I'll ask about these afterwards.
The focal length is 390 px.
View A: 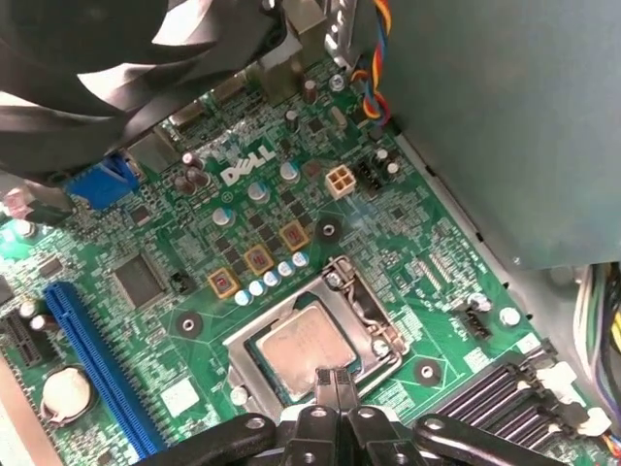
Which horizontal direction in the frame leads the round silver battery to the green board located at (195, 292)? right
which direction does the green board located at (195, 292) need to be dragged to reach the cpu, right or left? right
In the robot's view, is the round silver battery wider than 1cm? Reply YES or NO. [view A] YES
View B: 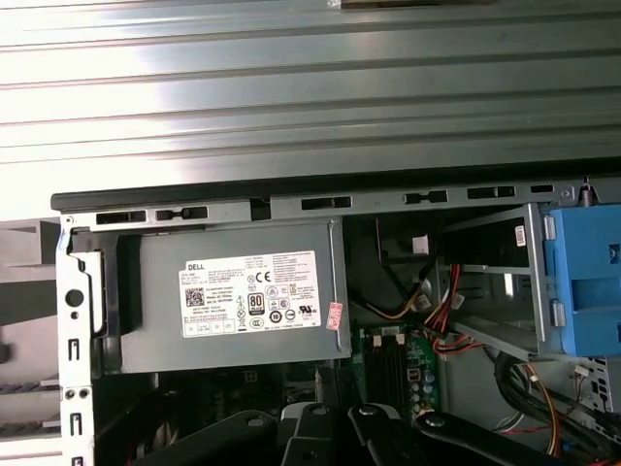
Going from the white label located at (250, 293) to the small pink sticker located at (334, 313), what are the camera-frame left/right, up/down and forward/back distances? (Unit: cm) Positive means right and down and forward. [4.7, 1.1, 0.0]
